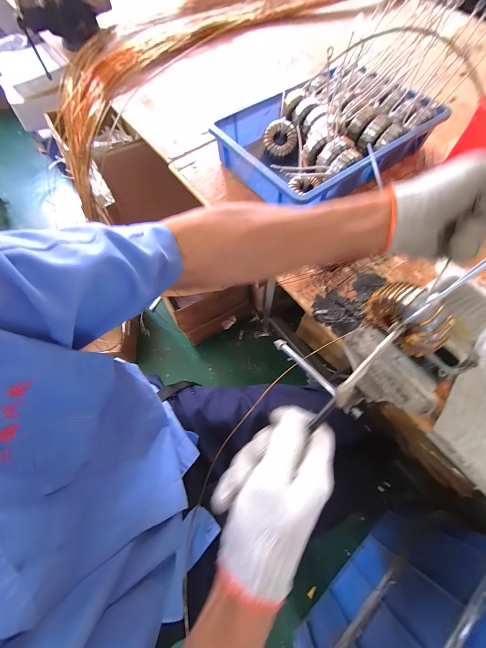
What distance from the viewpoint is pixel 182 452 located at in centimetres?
41.3

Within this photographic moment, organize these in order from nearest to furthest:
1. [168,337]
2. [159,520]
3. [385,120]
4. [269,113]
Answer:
[159,520] → [385,120] → [269,113] → [168,337]

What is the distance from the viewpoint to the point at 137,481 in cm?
33.1

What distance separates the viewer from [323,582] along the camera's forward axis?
2.800ft

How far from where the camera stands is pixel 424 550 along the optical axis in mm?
674

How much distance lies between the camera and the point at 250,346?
4.008 feet

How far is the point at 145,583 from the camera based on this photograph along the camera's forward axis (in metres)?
0.290

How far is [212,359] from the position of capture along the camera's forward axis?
3.939 ft

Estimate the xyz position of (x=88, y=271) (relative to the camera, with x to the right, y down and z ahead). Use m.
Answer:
(-0.122, -0.042, 0.203)

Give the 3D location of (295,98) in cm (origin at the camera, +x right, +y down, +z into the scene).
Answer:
(11.4, -49.3, 56.5)

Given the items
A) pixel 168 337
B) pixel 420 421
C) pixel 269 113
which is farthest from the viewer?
pixel 168 337

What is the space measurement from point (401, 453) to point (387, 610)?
0.415 meters

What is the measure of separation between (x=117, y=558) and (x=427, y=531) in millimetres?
851

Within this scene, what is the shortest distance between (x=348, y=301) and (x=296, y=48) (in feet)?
3.158

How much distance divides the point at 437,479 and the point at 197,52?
1.571 m

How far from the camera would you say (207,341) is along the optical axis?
48.59 inches

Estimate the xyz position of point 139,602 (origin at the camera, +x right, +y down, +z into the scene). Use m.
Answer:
(-0.110, 0.295, 0.273)

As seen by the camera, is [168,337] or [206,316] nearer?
[206,316]

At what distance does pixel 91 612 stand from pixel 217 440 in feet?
0.803

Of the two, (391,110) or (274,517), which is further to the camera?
(391,110)

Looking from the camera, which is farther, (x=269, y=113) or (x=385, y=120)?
(x=269, y=113)

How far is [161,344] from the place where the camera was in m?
1.236

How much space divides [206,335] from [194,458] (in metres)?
0.777
